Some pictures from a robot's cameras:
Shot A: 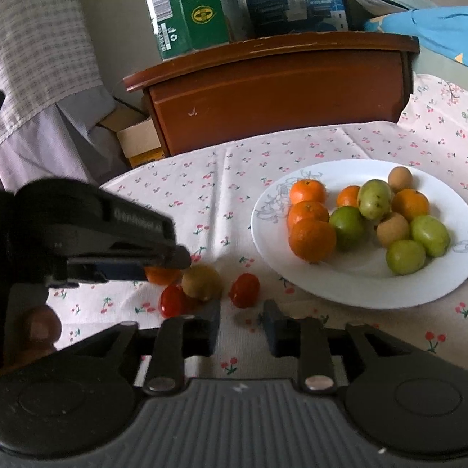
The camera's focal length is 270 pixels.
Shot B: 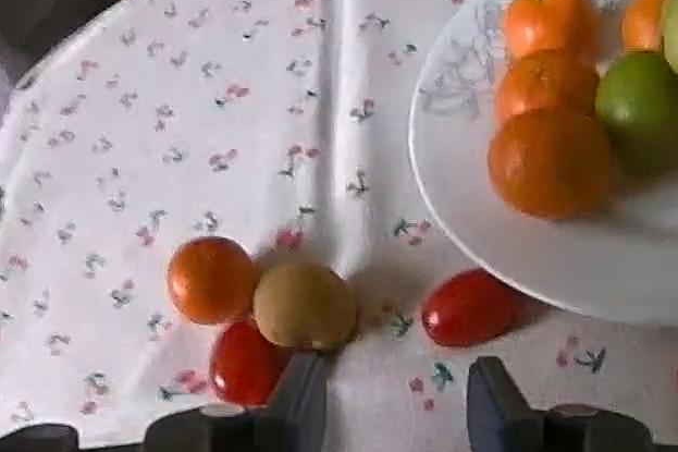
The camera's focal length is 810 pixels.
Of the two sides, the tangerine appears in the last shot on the right.
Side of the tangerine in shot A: right.
